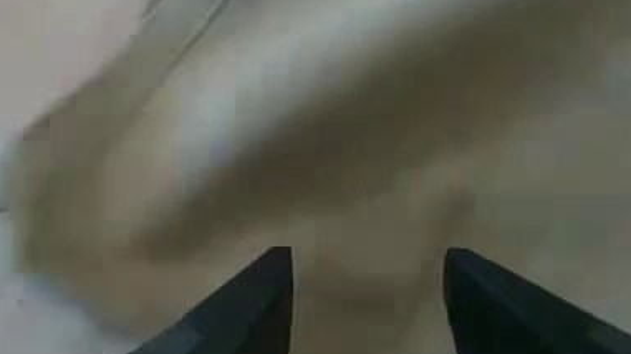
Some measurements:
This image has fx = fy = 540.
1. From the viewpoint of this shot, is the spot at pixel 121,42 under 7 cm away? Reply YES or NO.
NO
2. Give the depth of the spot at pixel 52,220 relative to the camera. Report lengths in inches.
5.3 in
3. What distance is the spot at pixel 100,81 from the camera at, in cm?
13.5 cm
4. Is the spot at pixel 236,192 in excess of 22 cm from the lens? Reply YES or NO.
NO
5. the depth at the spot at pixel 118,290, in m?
0.135 m
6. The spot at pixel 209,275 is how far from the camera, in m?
0.136 m
